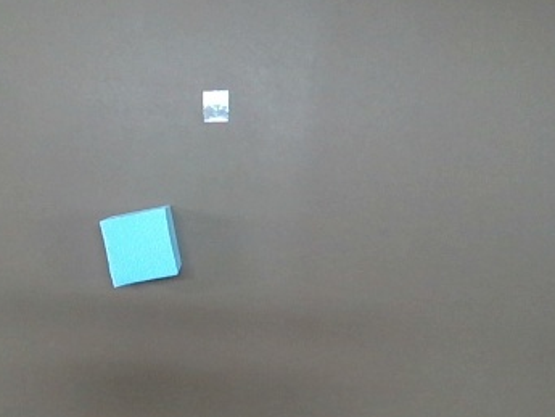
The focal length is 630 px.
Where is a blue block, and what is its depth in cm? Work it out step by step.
Pixel: (142, 250)
Edge pixels: (107, 253), (176, 239)
Size in pixels = sqrt((176 - 107)^2 + (253 - 239)^2) = 70 px
Actual size: about 6.2 cm
Depth = focal length * actual size / size in pixels = 630 * 6.2 / 70 = 55.8 cm
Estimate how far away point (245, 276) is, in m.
0.604
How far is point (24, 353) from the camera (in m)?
0.618
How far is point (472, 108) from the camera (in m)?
0.583
